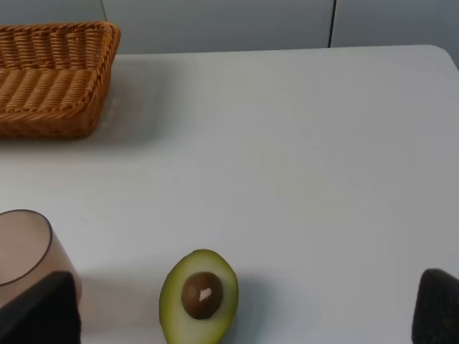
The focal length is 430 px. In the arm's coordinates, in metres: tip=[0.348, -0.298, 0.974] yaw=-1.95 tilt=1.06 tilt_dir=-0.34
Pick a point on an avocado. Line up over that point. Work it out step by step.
Avocado: at (199, 292)
Spot straight below the gripper: below the picture
Gap right in the picture ≈ -0.043 m
Gap up in the picture ≈ 0.091 m
Picture right, in the arm's axes = (cos(yaw), sin(yaw)) = (cos(-1.95), sin(-1.95)) = (-0.370, -0.929)
Picture up, in the arm's axes = (-sin(yaw), cos(yaw)) = (0.929, -0.370)
Move = gap right × picture right + gap up × picture up = -0.043 × (-0.370, -0.929) + 0.091 × (0.929, -0.370) = (0.100, 0.006) m
Goal = tip + move = (0.348, -0.298) + (0.100, 0.006) = (0.448, -0.292) m
Length of the move = √(0.100² + 0.006²) = 0.100 m
Lined up before moving (within 0.02 m)? 0.100 ≥ 0.02, so no
